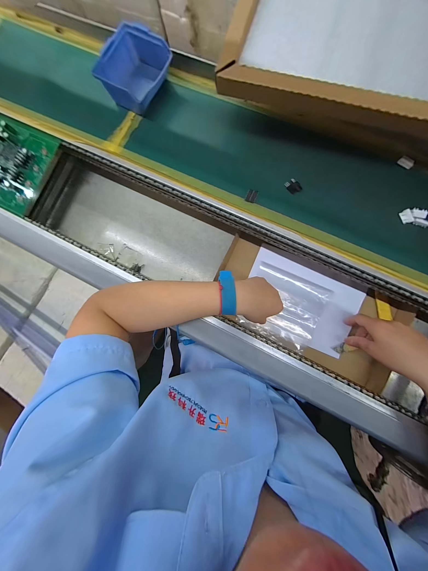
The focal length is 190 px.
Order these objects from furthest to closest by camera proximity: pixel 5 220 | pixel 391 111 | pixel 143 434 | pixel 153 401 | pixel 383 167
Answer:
pixel 5 220, pixel 383 167, pixel 391 111, pixel 153 401, pixel 143 434

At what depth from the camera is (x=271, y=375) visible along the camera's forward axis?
28.4 cm

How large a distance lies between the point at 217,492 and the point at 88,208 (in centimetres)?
57.7

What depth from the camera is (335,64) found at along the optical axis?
0.238m

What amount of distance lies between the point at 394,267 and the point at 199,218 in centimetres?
35.7

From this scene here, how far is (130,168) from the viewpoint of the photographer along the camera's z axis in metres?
0.345

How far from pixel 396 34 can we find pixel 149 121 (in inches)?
14.22

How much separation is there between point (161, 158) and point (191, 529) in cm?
43.6

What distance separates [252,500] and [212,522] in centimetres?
3.8

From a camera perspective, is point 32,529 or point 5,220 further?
point 5,220

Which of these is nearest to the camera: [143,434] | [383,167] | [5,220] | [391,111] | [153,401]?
[143,434]

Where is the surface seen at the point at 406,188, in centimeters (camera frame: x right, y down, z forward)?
(29.9, -15.1, 29.5)

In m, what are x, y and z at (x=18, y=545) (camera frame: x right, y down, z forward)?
(-0.094, 0.125, 0.091)

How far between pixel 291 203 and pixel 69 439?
37.2 centimetres

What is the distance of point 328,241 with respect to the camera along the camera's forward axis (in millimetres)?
288

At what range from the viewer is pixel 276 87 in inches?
9.07

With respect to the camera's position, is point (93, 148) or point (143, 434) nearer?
point (143, 434)

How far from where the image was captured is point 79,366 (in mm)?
189

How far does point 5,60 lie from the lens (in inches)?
15.15

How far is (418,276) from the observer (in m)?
0.274

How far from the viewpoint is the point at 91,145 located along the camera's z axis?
1.145 ft

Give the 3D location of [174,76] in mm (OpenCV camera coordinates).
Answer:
(-70, -375, 340)

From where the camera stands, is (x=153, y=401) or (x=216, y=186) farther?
(x=216, y=186)
